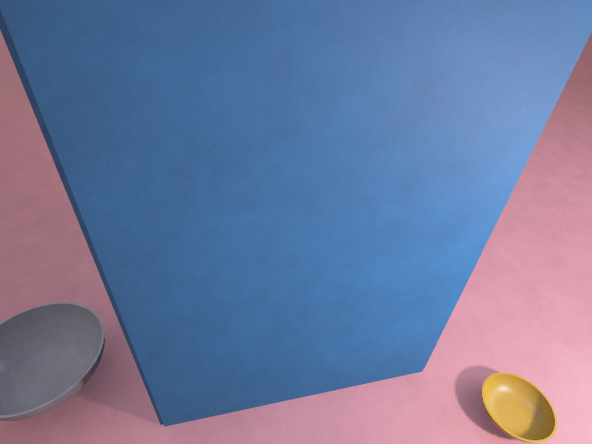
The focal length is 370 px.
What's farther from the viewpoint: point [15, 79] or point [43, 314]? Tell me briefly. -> For point [15, 79] versus point [43, 314], the deeper object is point [15, 79].
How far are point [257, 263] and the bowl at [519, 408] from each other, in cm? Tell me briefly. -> Going straight from point [257, 263] to the bowl at [519, 408] covers 46.7 cm.
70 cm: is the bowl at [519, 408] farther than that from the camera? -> no
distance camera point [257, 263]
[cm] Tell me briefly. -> From the lens, point [257, 263] is about 34.8 cm away.
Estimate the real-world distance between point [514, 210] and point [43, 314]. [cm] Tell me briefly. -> The estimated distance from point [43, 314] to point [514, 210] is 101.7 cm.
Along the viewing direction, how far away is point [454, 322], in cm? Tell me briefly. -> The distance between the lens and point [454, 322] is 65.7 cm.
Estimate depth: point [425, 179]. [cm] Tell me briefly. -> Relative to the camera, point [425, 179] sits at a depth of 33.2 cm.
